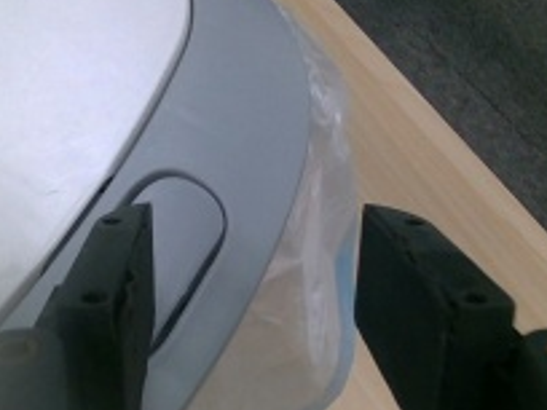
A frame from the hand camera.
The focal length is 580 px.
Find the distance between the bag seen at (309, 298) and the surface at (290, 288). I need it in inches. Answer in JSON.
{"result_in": 0.6}
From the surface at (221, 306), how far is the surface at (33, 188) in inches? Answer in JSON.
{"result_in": 1.7}
